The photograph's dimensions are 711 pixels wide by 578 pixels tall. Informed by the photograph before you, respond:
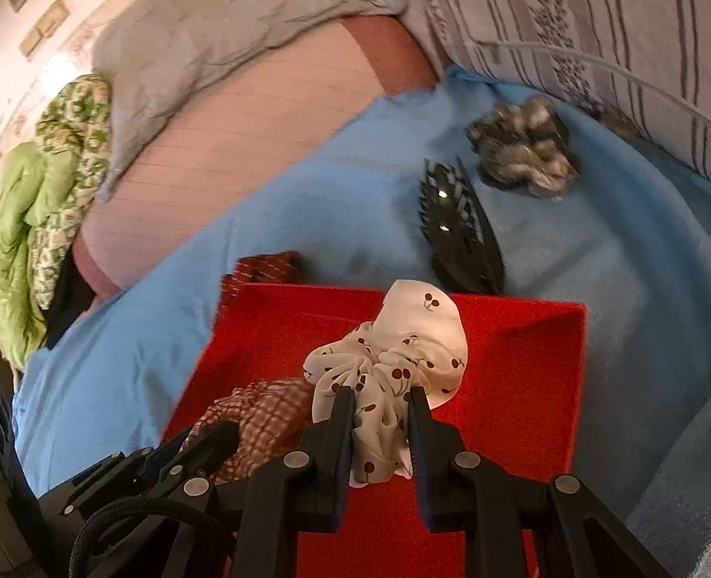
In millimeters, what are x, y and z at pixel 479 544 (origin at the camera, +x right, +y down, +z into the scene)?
(23, 49, 46)

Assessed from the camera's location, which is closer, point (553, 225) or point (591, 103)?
point (553, 225)

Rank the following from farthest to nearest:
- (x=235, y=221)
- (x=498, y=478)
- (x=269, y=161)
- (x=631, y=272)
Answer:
1. (x=269, y=161)
2. (x=235, y=221)
3. (x=631, y=272)
4. (x=498, y=478)

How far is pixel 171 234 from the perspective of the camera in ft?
1.74

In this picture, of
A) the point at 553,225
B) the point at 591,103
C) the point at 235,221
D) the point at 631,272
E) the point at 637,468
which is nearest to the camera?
the point at 637,468

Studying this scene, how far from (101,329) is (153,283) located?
0.18 metres

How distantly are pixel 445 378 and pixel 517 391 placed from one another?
0.06 meters

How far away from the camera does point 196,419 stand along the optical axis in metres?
0.21

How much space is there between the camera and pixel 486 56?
0.34 metres

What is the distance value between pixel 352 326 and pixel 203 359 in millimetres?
114

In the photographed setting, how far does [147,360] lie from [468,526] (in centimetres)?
39.9

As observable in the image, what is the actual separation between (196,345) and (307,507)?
289mm

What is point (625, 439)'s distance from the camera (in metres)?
0.11

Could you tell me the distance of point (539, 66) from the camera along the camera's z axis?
27.8 centimetres

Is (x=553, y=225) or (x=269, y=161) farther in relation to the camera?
(x=269, y=161)

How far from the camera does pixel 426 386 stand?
120 millimetres

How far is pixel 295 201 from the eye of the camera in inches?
15.58

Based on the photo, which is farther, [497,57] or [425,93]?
[425,93]

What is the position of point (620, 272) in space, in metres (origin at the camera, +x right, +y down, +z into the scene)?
(0.168, -0.014, 0.160)

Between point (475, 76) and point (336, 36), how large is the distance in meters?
0.24

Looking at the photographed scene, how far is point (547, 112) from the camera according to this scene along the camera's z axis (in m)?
0.21

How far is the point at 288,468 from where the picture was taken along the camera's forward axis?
0.237 ft

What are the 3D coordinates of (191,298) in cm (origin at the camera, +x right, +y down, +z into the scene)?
(-20.2, 1.0, 37.1)
